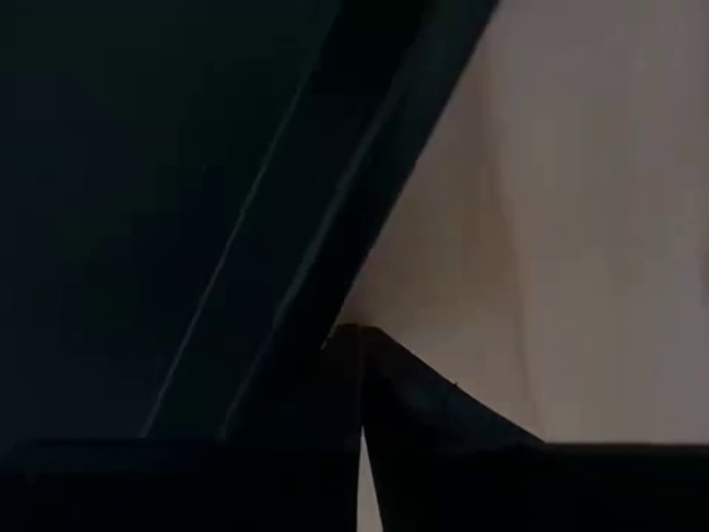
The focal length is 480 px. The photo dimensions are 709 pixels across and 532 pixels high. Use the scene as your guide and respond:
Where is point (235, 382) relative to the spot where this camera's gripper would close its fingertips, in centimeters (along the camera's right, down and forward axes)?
(-3.1, 0.7, 0.0)

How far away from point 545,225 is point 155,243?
85mm

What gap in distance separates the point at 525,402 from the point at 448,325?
0.029 m

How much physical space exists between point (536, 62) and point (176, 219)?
0.081 metres

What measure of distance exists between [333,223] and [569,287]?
0.176 ft

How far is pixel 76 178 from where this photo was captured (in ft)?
0.333

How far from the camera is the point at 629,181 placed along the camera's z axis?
0.104 metres

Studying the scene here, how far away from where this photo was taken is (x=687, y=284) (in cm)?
11.3

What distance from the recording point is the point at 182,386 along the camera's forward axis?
115 millimetres

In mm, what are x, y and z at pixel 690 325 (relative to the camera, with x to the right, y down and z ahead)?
(79, 14, 117)

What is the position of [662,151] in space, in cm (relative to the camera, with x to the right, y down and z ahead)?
(6.4, -2.4, 10.4)

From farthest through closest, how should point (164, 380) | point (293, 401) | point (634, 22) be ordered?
point (164, 380), point (634, 22), point (293, 401)

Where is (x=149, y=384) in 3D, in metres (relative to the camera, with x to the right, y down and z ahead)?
(-0.051, 0.030, 0.116)

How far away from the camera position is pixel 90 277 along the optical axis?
0.353 ft

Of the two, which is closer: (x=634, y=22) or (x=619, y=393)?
(x=634, y=22)

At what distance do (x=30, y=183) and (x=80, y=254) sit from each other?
19mm

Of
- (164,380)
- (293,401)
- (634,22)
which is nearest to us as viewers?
(293,401)

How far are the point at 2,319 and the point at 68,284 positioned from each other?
2.0 centimetres

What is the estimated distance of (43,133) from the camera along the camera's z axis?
0.098m

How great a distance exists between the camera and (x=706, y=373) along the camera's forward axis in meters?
0.121

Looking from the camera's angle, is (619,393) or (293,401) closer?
(293,401)

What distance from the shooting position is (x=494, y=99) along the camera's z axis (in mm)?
93

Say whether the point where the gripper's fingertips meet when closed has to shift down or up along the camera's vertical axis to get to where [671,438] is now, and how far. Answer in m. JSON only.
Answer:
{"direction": "down", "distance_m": 0.023}

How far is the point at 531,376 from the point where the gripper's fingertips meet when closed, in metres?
0.037

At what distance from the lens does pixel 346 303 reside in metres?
0.105

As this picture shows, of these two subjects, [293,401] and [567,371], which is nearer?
[293,401]

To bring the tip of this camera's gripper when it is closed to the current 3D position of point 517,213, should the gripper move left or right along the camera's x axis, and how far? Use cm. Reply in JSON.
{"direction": "right", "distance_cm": 3.0}
